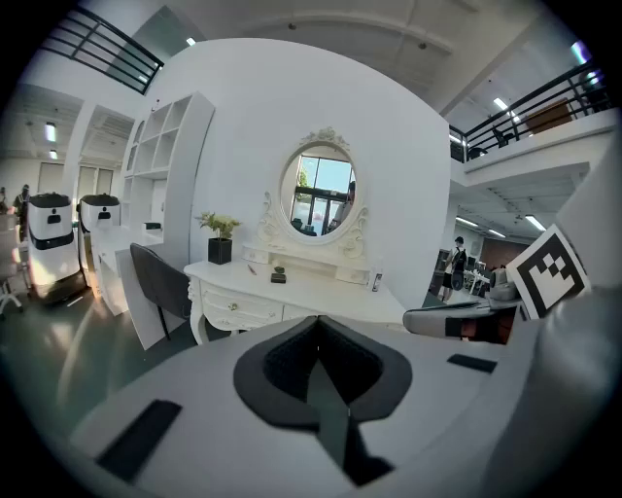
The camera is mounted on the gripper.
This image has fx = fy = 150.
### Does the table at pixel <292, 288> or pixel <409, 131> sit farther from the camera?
Pixel <409, 131>, by depth.

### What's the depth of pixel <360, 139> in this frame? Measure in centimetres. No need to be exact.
Close to 74 centimeters.

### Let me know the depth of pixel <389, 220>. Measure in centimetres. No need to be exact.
Its depth is about 81 centimeters.

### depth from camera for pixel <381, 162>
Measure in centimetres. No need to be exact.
Roughly 76 centimeters.

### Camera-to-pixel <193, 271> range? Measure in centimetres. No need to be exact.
Maybe 53 centimeters.

